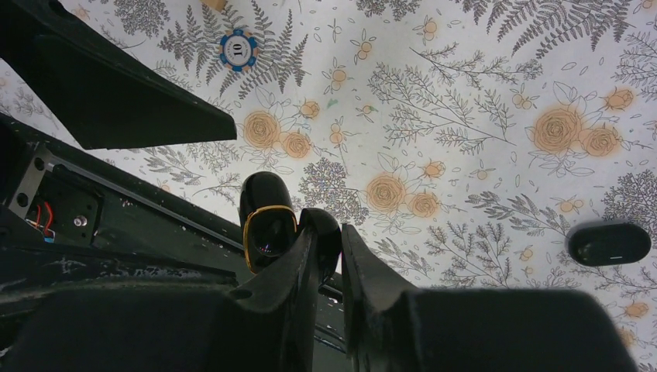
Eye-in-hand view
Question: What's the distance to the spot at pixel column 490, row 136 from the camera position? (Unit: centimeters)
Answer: 32.5 centimeters

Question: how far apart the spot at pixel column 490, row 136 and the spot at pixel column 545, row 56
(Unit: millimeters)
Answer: 83 millimeters

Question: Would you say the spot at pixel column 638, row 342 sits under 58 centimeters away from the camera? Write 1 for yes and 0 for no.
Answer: 1

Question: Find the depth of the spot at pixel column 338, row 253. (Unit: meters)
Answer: 0.139 meters

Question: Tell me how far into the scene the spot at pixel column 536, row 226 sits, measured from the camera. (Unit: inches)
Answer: 13.4 inches

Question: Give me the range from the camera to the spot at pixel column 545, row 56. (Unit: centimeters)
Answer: 30.0 centimeters

